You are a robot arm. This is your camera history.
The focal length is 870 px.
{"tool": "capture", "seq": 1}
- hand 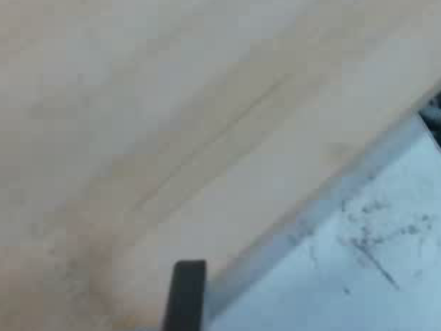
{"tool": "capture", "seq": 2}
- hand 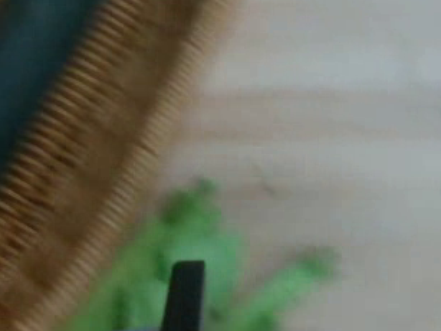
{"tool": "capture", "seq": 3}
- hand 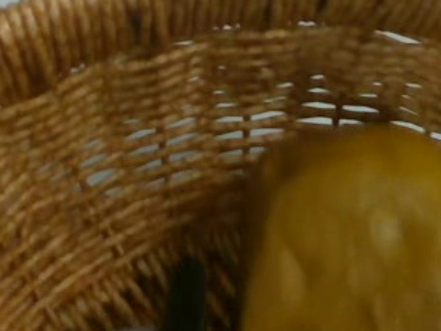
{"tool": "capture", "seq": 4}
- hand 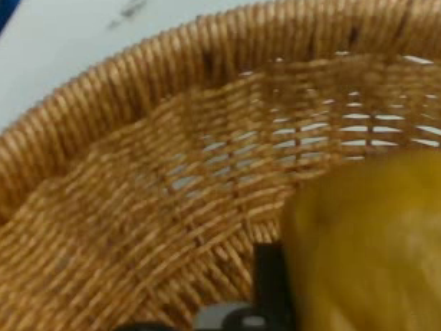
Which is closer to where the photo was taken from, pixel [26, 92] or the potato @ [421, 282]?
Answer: The potato @ [421, 282].
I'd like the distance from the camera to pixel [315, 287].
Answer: 0.15 m.
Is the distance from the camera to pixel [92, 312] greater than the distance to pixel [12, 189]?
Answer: Yes.
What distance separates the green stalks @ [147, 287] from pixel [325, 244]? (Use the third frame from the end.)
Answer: 0.08 m.
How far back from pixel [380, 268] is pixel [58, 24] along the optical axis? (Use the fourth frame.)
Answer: 0.18 m.
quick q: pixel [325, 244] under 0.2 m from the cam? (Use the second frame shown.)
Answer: No.
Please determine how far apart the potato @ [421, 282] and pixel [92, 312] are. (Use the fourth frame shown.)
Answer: 0.14 m.
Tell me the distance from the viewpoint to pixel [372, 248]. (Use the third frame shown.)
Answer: 0.18 m.
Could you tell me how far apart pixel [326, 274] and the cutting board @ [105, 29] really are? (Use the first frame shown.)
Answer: 0.10 m.
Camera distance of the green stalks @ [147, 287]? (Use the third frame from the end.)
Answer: 0.36 m.
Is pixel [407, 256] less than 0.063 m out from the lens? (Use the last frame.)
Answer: No.
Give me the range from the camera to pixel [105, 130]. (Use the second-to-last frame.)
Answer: 0.21 m.
